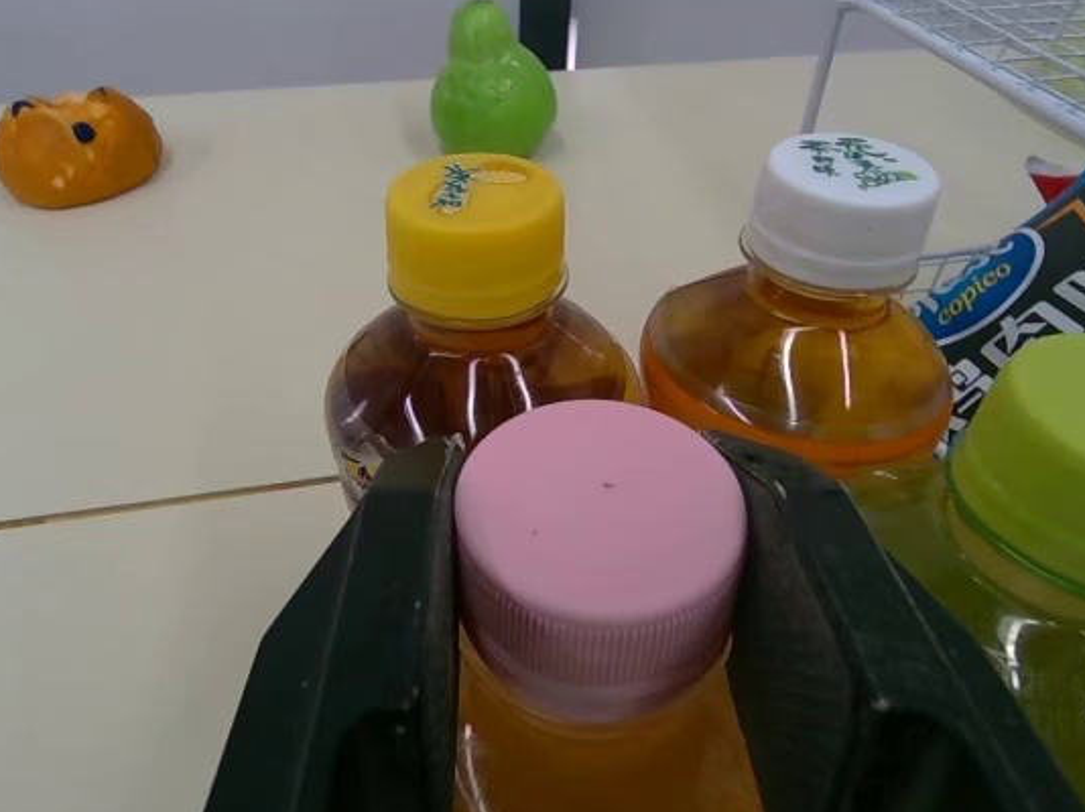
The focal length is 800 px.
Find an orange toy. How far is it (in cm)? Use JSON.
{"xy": [74, 149], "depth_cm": 41.7}
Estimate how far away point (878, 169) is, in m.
0.137
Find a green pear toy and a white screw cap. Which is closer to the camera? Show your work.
Green pear toy: at (494, 92), depth ≈ 44.6 cm
White screw cap: at (846, 204), depth ≈ 13.0 cm
Depths: 13.0 < 44.6
Closer to the camera: white screw cap
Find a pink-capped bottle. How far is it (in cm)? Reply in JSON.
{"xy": [602, 758], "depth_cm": 8.8}
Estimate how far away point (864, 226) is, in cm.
13.1
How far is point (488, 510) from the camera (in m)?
0.082
